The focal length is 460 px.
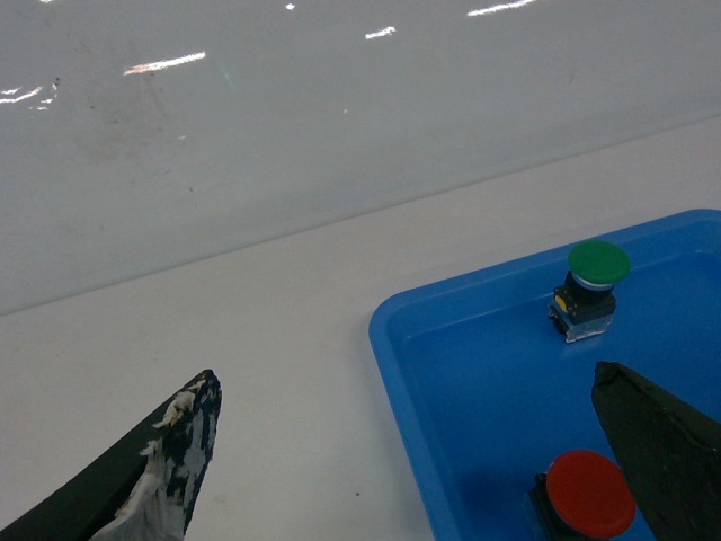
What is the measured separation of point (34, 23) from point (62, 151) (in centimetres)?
10.4

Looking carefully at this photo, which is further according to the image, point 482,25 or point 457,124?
point 457,124

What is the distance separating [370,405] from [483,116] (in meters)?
0.342

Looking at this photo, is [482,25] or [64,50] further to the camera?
[482,25]

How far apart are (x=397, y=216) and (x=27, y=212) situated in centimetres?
36.3

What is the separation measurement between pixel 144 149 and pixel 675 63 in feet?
1.927

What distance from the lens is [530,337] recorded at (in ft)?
1.171

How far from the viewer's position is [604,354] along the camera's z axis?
13.33 inches

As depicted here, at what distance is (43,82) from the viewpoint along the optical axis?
389mm

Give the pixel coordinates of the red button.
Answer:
[589, 494]

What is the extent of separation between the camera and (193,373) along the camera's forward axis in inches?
14.88

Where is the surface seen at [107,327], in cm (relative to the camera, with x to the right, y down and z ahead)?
(-24.5, 4.2, 42.5)

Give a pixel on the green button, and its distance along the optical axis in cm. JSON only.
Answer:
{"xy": [597, 262], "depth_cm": 30.4}

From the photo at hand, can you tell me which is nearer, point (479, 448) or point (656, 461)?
point (656, 461)

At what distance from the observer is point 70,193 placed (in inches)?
17.30

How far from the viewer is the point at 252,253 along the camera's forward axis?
473 mm

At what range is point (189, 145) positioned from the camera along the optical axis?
0.443m

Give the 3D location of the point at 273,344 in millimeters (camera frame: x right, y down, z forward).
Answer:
(-83, 53, 388)

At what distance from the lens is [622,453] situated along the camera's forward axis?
94 millimetres
